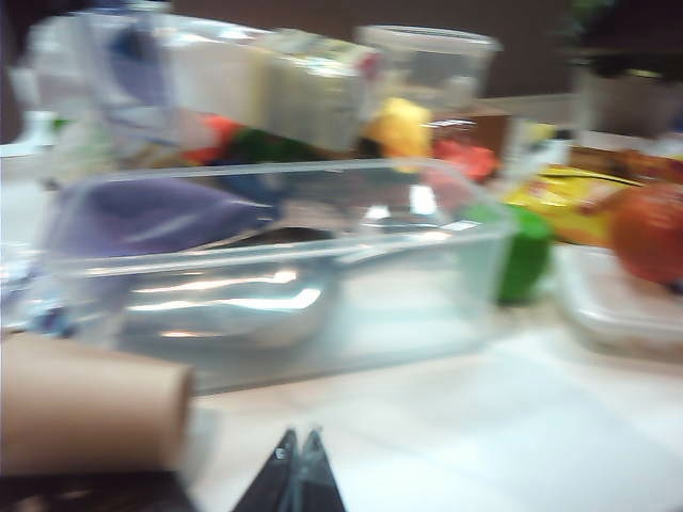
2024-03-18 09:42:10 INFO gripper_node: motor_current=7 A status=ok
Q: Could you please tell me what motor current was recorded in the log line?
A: The recorded motor current was 7 A.
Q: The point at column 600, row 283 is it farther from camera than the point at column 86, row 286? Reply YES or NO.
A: YES
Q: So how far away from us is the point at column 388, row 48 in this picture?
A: 21.9 in
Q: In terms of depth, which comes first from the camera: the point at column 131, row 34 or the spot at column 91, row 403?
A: the spot at column 91, row 403
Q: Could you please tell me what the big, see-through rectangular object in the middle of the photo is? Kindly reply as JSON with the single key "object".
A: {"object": "clear plastic container"}
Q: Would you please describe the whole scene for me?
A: The photo is a blurry view of a cluttered, pale surface, with a clear plastic container in the middle holding something purple and something shiny. A brown cylinder lies at the left, and colourful items in yellow, orange, red and green crowd the back and right. The dark tips of a gripper show at the bottom edge.
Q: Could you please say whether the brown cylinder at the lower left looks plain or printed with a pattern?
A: It looks plain, with no printed pattern to be seen.
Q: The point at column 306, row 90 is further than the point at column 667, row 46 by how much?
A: 3.6 in
